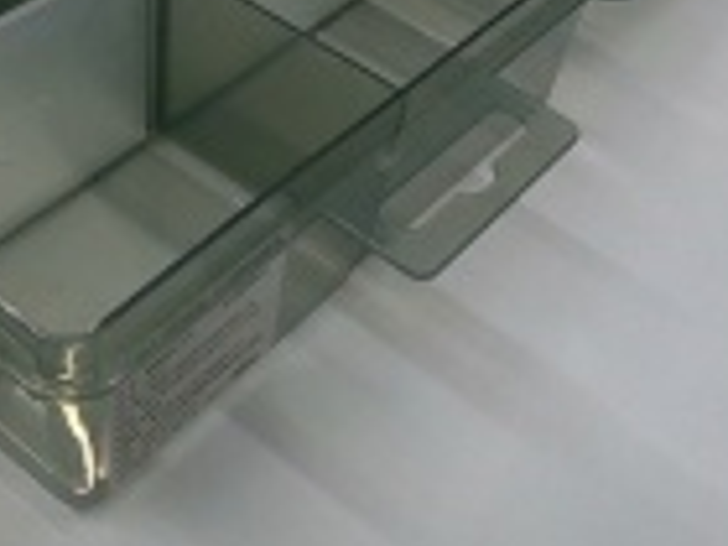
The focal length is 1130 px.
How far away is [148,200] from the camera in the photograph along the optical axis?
0.635 feet

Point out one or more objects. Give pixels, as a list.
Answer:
- box [7, 2]

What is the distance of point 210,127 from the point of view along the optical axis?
193 millimetres

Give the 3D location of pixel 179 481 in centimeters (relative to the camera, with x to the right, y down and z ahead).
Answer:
(-2.7, 3.0, 16.1)

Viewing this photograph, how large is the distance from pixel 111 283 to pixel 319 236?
1.55 inches

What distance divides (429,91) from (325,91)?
16 millimetres

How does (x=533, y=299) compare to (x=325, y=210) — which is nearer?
(x=325, y=210)

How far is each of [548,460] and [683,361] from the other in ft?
0.11

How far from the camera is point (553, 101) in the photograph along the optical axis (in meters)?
0.23

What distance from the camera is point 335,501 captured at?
0.16 metres

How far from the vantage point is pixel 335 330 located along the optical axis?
18.3cm

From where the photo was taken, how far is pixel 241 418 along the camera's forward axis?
16.9 centimetres

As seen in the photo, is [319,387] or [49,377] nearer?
[49,377]

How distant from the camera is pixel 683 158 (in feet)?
0.73

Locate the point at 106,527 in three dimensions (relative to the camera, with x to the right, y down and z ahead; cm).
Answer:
(-3.6, 3.5, 15.4)

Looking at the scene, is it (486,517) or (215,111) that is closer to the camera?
(486,517)

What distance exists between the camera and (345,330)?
0.601 ft

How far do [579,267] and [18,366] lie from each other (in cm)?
10.7
